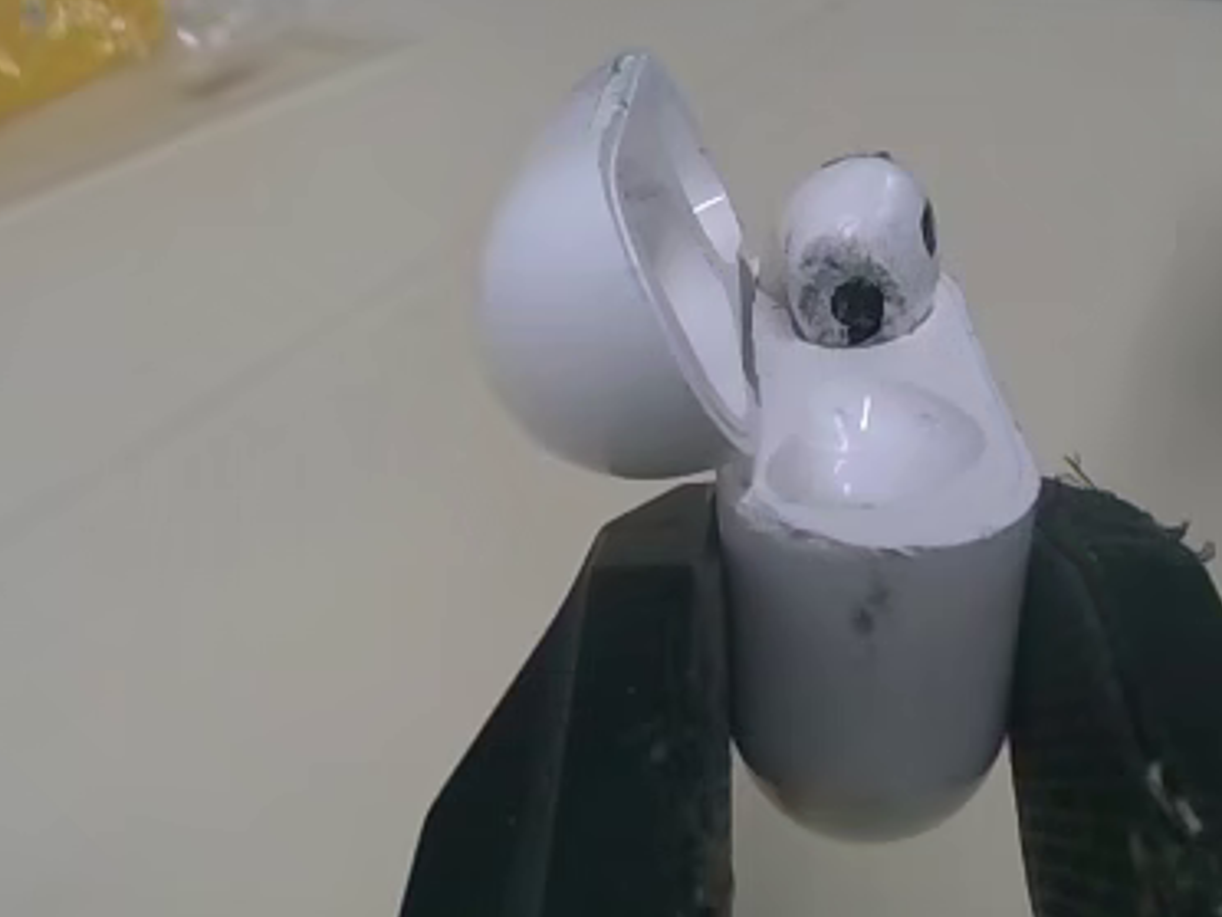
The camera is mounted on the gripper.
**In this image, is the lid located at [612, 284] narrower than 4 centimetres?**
yes

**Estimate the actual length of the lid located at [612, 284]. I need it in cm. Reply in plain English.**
The real-world length of the lid located at [612, 284] comes to approximately 2.8 centimetres.

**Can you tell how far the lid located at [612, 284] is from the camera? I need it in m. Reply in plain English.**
In this image, the depth of the lid located at [612, 284] is roughly 0.077 metres.

